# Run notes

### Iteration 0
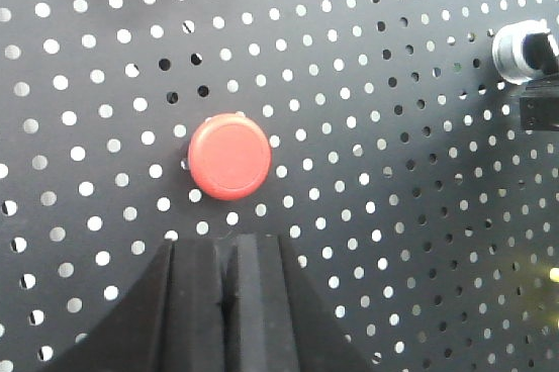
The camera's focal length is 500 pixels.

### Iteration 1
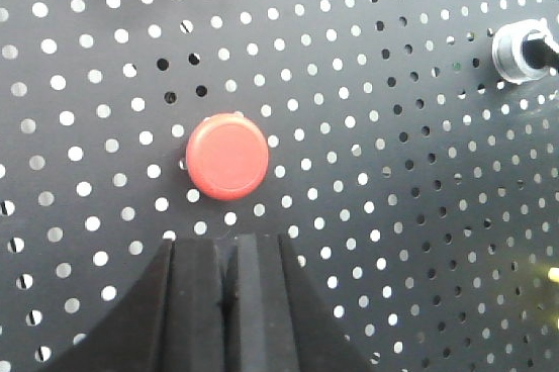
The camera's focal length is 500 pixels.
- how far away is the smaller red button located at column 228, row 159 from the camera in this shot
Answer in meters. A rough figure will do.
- Somewhere near 0.22m.
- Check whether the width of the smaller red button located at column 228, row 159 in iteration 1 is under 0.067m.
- yes
